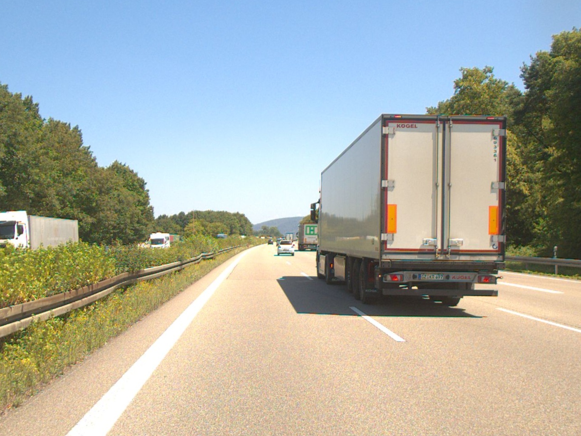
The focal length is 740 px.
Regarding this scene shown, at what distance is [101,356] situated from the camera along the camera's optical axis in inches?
379

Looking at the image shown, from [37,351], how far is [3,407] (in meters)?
1.98

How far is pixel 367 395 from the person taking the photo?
729 centimetres

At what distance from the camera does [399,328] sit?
13.0m

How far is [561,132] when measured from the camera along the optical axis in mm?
46938

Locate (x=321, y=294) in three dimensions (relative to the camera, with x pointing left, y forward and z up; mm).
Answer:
(-883, 21330, -2102)

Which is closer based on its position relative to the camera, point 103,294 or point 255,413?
point 255,413

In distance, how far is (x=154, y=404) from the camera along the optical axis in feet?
22.3

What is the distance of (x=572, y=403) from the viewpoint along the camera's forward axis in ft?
23.2

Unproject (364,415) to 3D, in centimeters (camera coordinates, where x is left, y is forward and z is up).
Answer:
(-65, 651, -167)

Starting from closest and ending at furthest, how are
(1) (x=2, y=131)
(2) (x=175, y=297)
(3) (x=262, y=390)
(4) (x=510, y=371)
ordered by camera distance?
(3) (x=262, y=390), (4) (x=510, y=371), (2) (x=175, y=297), (1) (x=2, y=131)

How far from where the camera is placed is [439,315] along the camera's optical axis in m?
15.5

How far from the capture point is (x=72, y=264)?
11.1m

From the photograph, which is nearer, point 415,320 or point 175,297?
point 415,320

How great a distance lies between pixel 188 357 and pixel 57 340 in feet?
5.79

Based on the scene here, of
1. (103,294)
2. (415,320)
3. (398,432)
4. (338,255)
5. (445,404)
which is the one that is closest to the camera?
(398,432)

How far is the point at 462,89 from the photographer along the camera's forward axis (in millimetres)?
72823

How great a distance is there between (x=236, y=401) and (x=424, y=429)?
189cm

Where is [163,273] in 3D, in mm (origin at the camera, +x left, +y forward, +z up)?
(3902, 22370, -1620)

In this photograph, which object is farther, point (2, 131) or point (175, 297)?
point (2, 131)

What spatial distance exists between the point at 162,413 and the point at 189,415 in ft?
0.78

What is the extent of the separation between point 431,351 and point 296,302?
26.4 ft

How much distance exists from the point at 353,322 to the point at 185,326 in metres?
3.23
